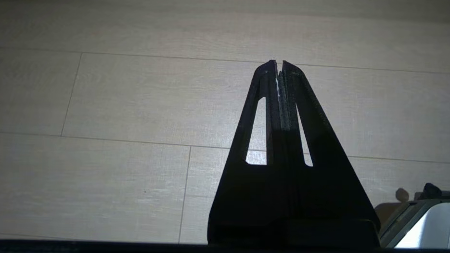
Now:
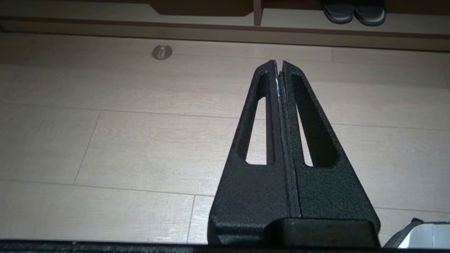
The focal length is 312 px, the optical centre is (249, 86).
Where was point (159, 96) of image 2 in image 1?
[145, 35]
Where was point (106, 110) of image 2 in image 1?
[86, 53]
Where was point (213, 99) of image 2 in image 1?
[207, 38]
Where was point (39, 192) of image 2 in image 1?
[25, 143]
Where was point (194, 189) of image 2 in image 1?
[189, 140]
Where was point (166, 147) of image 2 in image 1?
[157, 94]
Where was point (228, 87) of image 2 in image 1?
[223, 24]
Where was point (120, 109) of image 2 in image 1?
[102, 51]
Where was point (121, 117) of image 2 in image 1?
[104, 60]
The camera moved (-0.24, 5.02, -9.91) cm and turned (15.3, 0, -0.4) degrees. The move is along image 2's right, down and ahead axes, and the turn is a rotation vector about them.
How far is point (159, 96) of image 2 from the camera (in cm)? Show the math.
In image 1: (145, 35)
Lens distortion: small
Without the rotation = (145, 35) rotated by (-15.3, 0, 0.4) degrees = (146, 118)
Shift in y = 118 - 96 = 22 px
Pixels from centre = 118 - 86 = 32 px
Depth = (focal length · move down - pixels from centre · move ahead) / shift = (312 · 5.02 - 32 · (-9.91)) / 22 = (1566.24 - (-317.12)) / 22 = 1883.36 / 22 = 85.6 cm
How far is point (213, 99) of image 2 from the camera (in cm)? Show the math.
In image 1: (207, 38)
Lens distortion: small
Without the rotation = (207, 38) rotated by (-15.3, 0, 0.4) degrees = (207, 122)
Shift in y = 122 - 99 = 23 px
Pixels from centre = 122 - 86 = 36 px
Depth = (focal length · move down - pixels from centre · move ahead) / shift = (312 · 5.02 - 36 · (-9.91)) / 23 = (1566.24 - (-356.76)) / 23 = 1923 / 23 = 83.6 cm
